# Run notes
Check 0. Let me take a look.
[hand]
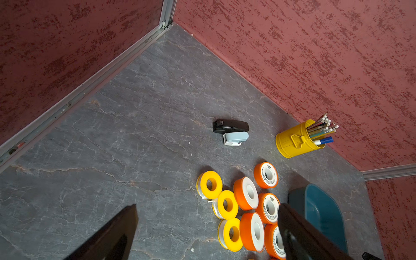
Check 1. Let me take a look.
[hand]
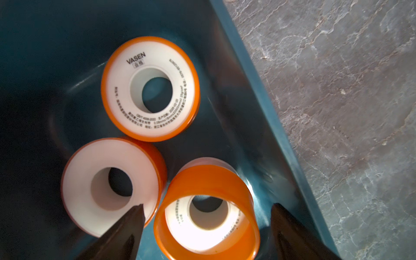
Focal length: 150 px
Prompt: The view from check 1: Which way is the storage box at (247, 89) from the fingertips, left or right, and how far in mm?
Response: Right: 21 millimeters.

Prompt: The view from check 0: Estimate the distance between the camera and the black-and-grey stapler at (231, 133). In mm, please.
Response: Approximately 425 millimeters.

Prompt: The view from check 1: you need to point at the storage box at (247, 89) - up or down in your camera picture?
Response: Up.

